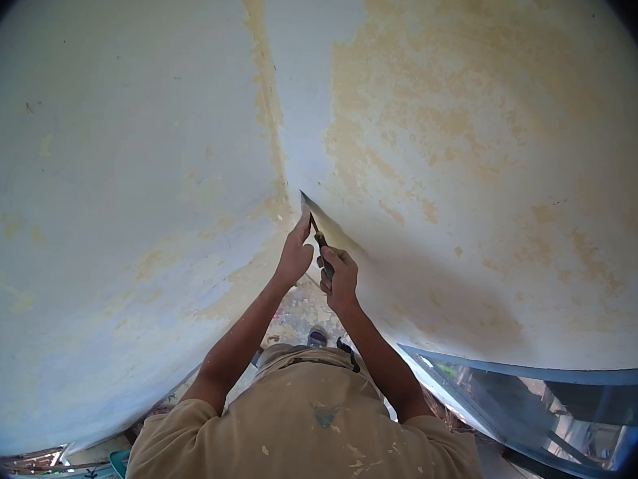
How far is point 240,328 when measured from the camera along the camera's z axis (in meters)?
0.374

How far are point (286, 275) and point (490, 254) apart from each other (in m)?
0.303

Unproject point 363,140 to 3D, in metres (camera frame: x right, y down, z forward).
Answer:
(0.046, -0.102, 0.238)

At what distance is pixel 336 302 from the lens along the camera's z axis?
1.421ft

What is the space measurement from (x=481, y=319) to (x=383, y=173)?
0.830 ft

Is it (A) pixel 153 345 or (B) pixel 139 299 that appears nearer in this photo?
(B) pixel 139 299

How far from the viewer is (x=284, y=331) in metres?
1.353

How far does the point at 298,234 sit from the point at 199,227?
174 mm

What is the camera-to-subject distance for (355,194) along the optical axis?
13.27 inches

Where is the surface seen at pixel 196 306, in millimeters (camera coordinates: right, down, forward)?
(-338, 185, 608)

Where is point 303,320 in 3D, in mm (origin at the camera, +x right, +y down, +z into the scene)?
(-88, 460, 1368)

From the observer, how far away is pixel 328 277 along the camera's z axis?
17.92 inches

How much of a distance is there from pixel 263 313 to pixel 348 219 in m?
0.213

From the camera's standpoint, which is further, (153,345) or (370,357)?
(153,345)

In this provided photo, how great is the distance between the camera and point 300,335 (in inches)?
53.36

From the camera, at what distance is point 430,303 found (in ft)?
1.298

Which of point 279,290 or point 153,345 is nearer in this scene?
point 279,290

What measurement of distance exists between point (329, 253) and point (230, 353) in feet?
0.806

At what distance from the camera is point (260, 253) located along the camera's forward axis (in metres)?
0.698

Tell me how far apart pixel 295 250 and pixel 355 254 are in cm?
16.3

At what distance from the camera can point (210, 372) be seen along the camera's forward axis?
33.8 cm
